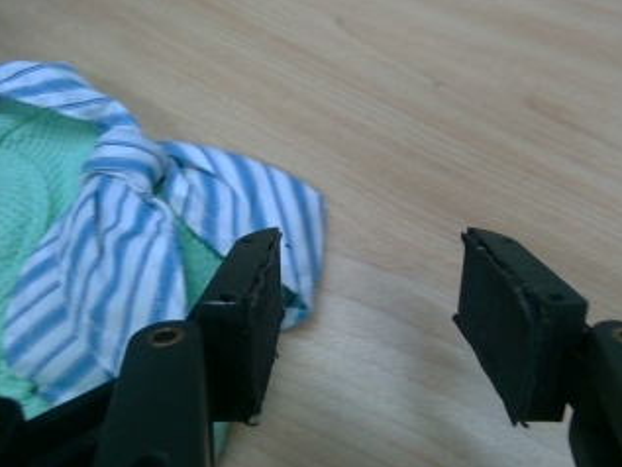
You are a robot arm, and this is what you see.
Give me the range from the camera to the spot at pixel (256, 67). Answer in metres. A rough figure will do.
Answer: 0.18 m, roughly.
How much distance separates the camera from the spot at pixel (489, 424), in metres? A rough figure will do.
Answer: It's about 0.12 m away.
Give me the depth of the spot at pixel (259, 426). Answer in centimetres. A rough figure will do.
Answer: The camera is 12 cm from the spot at pixel (259, 426).
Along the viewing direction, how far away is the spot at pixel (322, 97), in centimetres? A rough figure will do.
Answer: Its depth is about 17 cm.
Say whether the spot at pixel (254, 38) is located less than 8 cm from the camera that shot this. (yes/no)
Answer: no
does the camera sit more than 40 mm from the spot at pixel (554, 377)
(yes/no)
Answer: yes
